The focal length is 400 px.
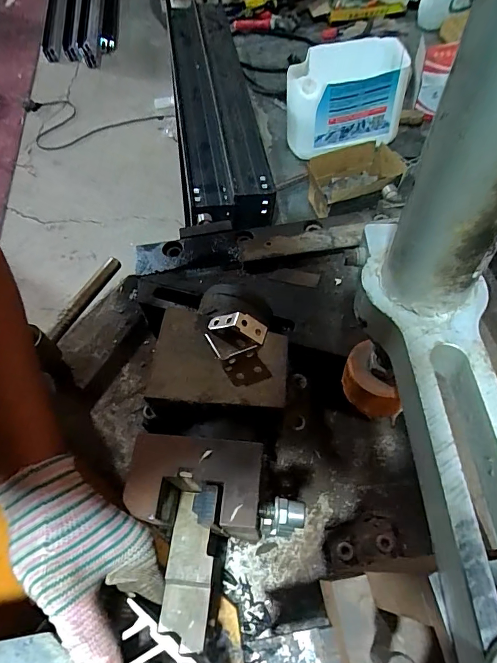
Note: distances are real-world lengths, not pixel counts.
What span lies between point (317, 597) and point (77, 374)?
0.301 m

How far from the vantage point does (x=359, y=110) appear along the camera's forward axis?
71.0 cm

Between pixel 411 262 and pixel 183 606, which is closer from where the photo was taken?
pixel 411 262

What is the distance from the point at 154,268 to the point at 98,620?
0.307m

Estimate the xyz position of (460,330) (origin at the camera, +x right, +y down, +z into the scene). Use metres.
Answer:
(0.085, 0.000, 0.161)

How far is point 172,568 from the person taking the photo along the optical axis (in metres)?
0.264

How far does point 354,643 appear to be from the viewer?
0.198 m

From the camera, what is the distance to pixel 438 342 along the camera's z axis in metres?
0.157

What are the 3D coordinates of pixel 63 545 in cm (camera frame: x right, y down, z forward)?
(-11.3, 13.1, 24.6)

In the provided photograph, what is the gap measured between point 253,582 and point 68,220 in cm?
205.9

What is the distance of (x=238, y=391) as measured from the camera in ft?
0.984

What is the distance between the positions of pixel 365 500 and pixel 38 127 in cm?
281.2

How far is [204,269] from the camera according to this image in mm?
420

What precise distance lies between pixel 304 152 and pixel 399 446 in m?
0.620

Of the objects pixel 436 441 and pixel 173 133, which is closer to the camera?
pixel 436 441

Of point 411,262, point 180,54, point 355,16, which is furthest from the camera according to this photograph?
point 355,16

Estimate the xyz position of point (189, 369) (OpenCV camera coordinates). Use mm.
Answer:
(-46, 29, 312)

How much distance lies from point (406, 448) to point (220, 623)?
20.8 centimetres

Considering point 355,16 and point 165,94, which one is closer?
point 355,16

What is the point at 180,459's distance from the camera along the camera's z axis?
0.244 m

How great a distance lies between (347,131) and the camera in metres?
0.741

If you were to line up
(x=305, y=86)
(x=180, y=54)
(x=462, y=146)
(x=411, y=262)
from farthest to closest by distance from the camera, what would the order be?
(x=180, y=54), (x=305, y=86), (x=411, y=262), (x=462, y=146)

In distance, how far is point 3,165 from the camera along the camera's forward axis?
2311 millimetres
